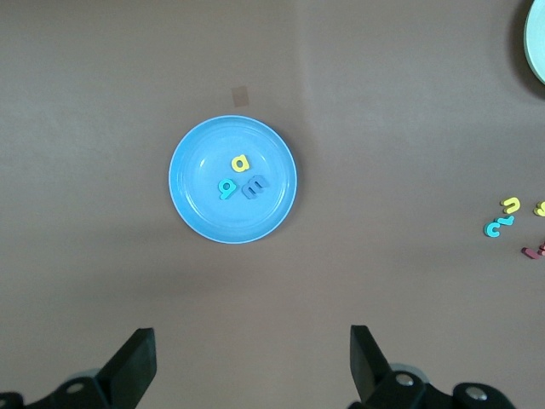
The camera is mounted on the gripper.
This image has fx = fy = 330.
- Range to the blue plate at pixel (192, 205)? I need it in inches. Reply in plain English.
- Approximately 20.9 inches.
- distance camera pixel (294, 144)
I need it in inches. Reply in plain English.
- 20.6 inches.
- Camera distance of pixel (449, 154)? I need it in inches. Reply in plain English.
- The camera is 20.8 inches from pixel (449, 154).
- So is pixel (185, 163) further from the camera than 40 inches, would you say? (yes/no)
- no
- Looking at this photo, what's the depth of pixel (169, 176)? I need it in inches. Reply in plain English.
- I'd estimate 19.9 inches.
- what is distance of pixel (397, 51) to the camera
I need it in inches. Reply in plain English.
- It's about 19.9 inches away.
